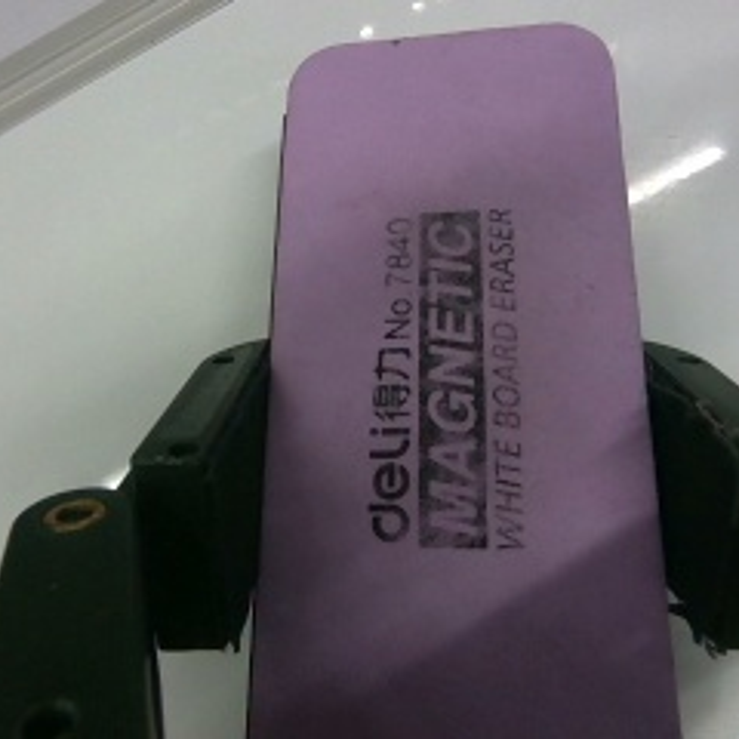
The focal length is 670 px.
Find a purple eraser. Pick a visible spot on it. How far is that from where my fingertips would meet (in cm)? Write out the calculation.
Where the fingertips would meet: at (441, 414), depth ≈ 11.4 cm
Purple eraser: at (460, 617), depth ≈ 7.6 cm
Ahead = object depth − fingertip depth = 7.6 − 11.4 = -3.8 cm
Right of the fingertips ≈ -0.1 cm
Down from the fingertips ≈ 2.1 cm
Distance = √(ahead² + right² + down²) = √((-3.8)² + (-0.1)² + 2.1²) = 4.3 cm
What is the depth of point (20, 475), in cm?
12.6
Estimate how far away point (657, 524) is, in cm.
7.6
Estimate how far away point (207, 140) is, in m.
0.140
